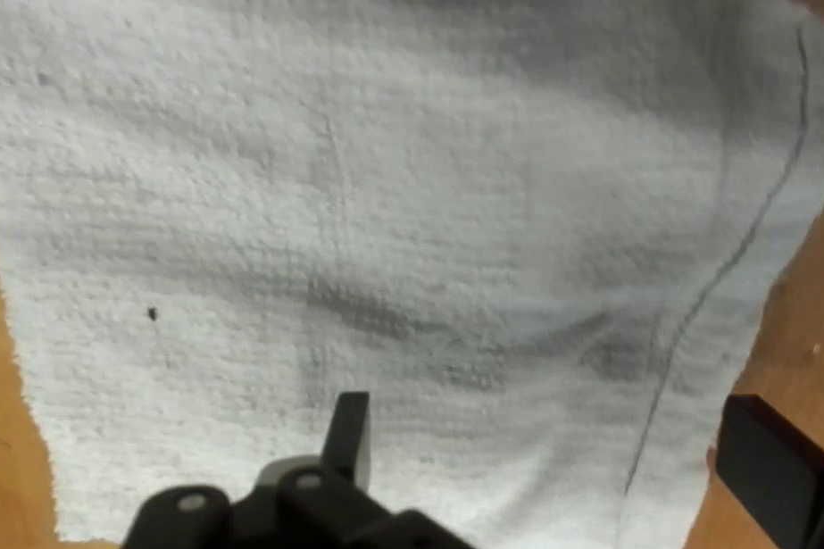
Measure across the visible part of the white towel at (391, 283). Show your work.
Real size ≈ 22.7 cm
Endpoints: (0, 283), (773, 283)
Apparent size = 773 - 0 = 773 px
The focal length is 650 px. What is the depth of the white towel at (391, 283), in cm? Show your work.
Depth = focal length * real size / apparent size = 650 * 22.7 / 773 = 19.1 cm
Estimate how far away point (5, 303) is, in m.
0.204
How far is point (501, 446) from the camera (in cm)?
21.5
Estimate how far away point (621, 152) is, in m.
0.165
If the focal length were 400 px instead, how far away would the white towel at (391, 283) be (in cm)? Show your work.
Depth = focal length * real size / apparent size = 400 * 22.7 / 773 = 11.7 cm
